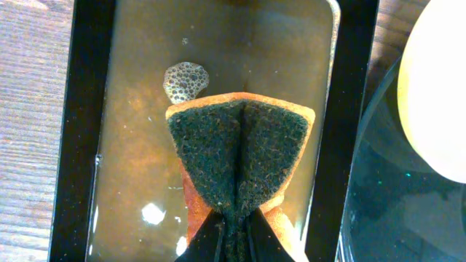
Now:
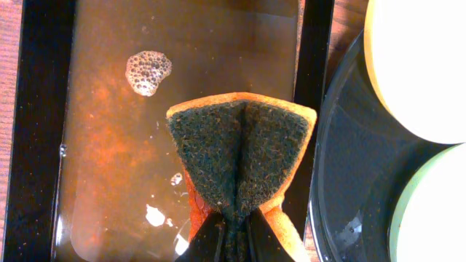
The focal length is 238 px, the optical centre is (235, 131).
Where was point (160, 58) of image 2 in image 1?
[198, 70]
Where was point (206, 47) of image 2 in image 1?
[242, 60]
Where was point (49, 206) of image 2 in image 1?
[85, 217]
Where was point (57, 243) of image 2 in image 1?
[91, 252]
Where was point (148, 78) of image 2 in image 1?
[186, 89]
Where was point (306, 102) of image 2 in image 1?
[340, 119]
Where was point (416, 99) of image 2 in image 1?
[444, 116]
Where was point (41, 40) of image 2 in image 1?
[86, 52]
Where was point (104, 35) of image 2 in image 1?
[141, 45]
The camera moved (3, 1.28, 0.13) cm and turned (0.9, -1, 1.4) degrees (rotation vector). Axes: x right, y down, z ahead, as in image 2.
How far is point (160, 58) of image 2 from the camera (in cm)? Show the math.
In image 1: (198, 70)
Lens distortion: small
Corrected for the turn = (198, 70) rotated by (-0.9, 1, -1.4) degrees = (201, 75)
Parallax in x = 201 − 160 = 41 px
Pixels from centre = 201 − 235 = -34 px
Depth = (focal length × move right − pixels from centre × move ahead) / parallax = (238 × 3 − (-34) × 0.13) / 41 = (714 − (-4.42)) / 41 = 718.42 / 41 = 17.5 cm
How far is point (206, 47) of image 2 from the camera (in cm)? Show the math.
In image 1: (242, 60)
Lens distortion: small
Corrected for the turn = (242, 60) rotated by (-0.9, 1, -1.4) degrees = (244, 64)
Parallax in x = 244 − 206 = 38 px
Pixels from centre = 244 − 235 = 9 px
Depth = (focal length × move right − pixels from centre × move ahead) / parallax = (238 × 3 − 9 × 0.13) / 38 = (714 − 1.17) / 38 = 712.83 / 38 = 18.8 cm
